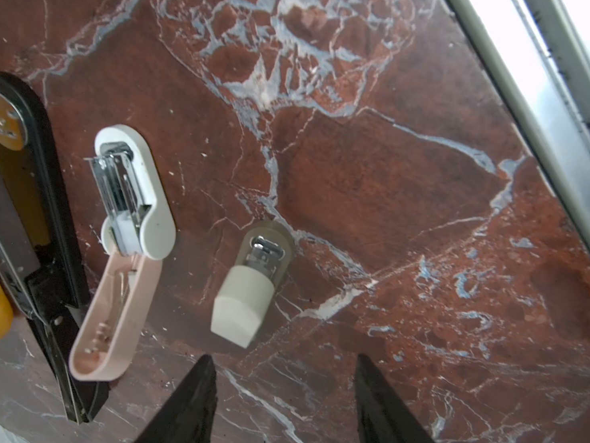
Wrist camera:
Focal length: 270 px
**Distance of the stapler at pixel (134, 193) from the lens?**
About 5.3 inches from the camera.

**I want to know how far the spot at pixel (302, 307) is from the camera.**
Somewhere near 6.7 inches.

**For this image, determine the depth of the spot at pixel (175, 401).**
2.8 inches, roughly.

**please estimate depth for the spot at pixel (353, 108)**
Roughly 4.4 inches.

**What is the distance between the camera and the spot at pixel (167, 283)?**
It's 7.2 inches away.

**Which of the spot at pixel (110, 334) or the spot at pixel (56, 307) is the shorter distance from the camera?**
The spot at pixel (110, 334), it seems.

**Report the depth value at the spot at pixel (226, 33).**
It's about 4.2 inches away.

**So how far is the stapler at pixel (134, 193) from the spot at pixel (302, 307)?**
About 4.4 inches apart.

